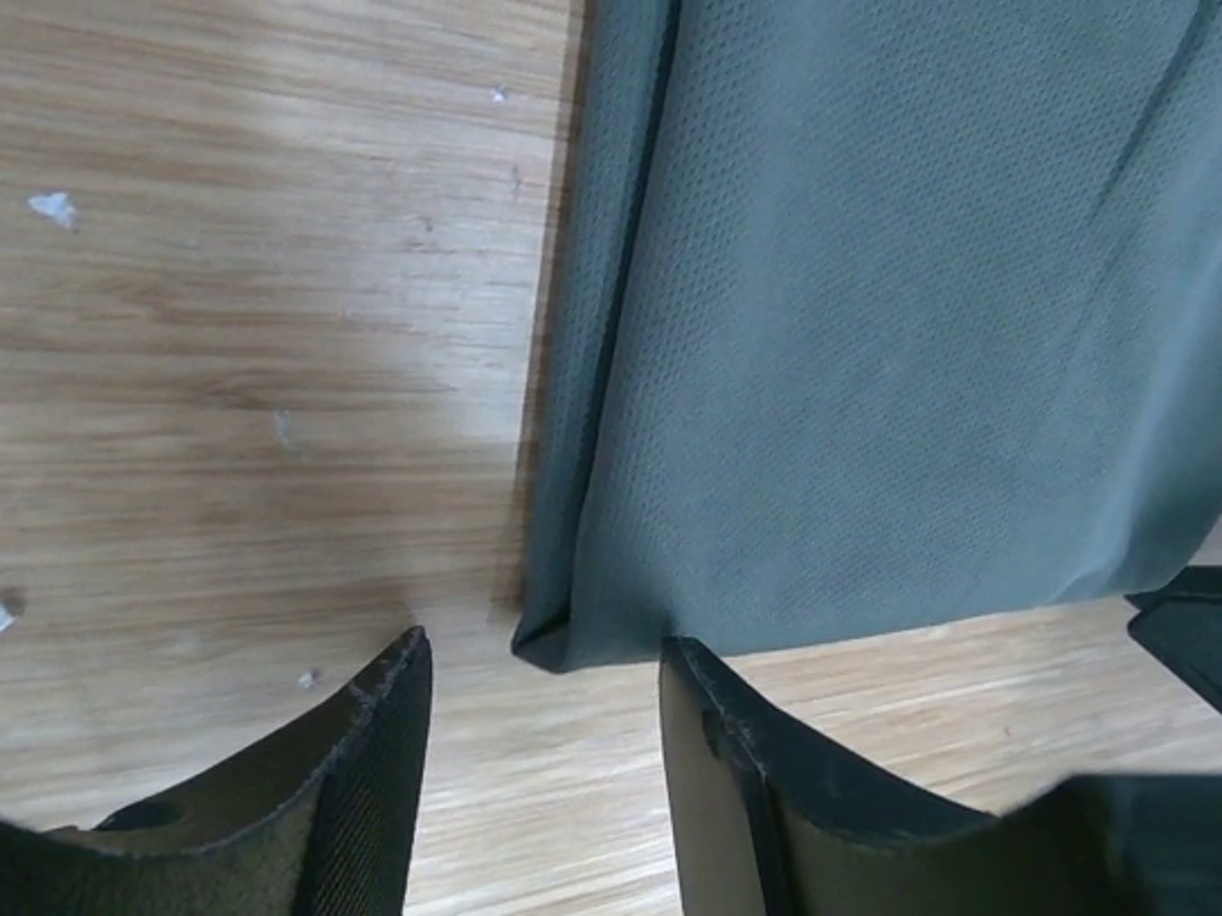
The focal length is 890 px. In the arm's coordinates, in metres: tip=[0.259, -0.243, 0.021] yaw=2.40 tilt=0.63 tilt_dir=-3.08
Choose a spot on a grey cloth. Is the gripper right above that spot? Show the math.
Grey cloth: at (919, 320)
Where the gripper would land: (527, 629)
Error right in the image ~ 0.072 m
Error up in the image ~ 0.050 m
Image right, in the arm's axes = (cos(yaw), sin(yaw)) = (cos(2.40), sin(2.40)) = (-0.737, 0.675)
Image up, in the arm's axes = (-sin(yaw), cos(yaw)) = (-0.675, -0.737)
Move = error right * image right + error up * image up = 0.072 * (-0.737, 0.675) + 0.050 * (-0.675, -0.737) = (-0.087, 0.012) m
Target = tip + move = (0.259, -0.243) + (-0.087, 0.012) = (0.172, -0.231) m
Length of the move = sqrt((-0.087)**2 + 0.012**2) = 0.088 m
Lined up (within 0.02 m)? 0.088 >= 0.02, so no
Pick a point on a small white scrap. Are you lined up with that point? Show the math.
Small white scrap: at (55, 203)
Where the gripper would land: (527, 629)
Error right in the image ~ -0.059 m
Error up in the image ~ 0.072 m
Image right, in the arm's axes = (cos(yaw), sin(yaw)) = (cos(2.40), sin(2.40)) = (-0.737, 0.675)
Image up, in the arm's axes = (-sin(yaw), cos(yaw)) = (-0.675, -0.737)
Move = error right * image right + error up * image up = -0.059 * (-0.737, 0.675) + 0.072 * (-0.675, -0.737) = (-0.005, -0.093) m
Target = tip + move = (0.259, -0.243) + (-0.005, -0.093) = (0.254, -0.336) m
Length of the move = sqrt((-0.005)**2 + (-0.093)**2) = 0.093 m
Lined up (within 0.02 m)? 0.093 >= 0.02, so no
